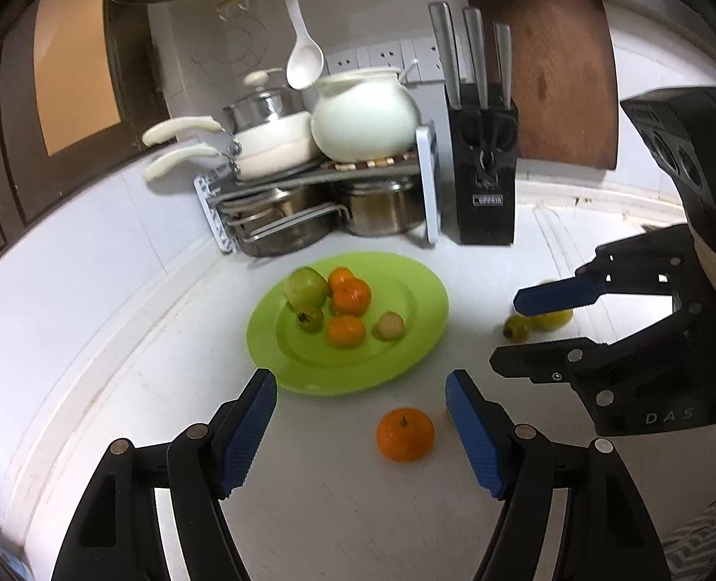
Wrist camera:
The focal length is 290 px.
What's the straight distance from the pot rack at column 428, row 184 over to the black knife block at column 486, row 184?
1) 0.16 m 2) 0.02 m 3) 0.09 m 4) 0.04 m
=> 3
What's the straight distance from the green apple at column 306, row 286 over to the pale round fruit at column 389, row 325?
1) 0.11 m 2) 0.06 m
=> 1
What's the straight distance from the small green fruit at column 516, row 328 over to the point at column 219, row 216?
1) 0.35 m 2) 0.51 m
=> 2
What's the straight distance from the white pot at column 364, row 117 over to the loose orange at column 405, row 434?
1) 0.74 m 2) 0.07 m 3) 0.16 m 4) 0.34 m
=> 4
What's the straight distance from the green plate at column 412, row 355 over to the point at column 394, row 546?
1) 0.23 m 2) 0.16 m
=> 2
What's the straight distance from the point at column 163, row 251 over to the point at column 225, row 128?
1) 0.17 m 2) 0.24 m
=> 2
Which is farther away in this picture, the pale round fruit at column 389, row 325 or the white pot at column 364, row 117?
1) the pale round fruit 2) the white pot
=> 2
